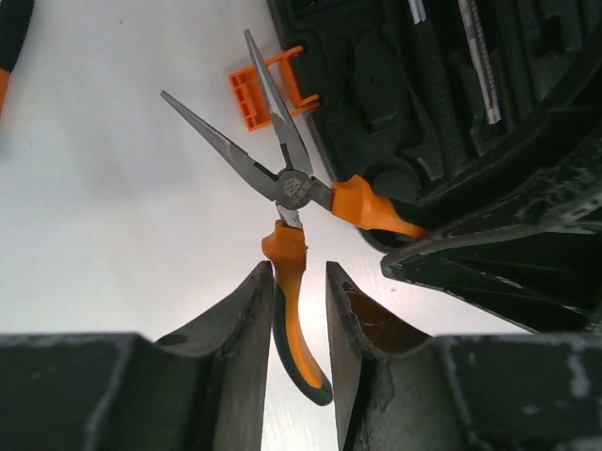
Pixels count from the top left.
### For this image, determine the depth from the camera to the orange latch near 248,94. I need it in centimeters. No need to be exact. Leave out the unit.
22

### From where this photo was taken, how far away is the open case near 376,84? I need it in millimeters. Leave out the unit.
231

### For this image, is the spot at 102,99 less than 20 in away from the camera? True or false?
true

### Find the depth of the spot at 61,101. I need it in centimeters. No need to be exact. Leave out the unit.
21

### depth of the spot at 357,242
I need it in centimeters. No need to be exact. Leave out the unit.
26

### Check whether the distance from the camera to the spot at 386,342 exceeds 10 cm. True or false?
false

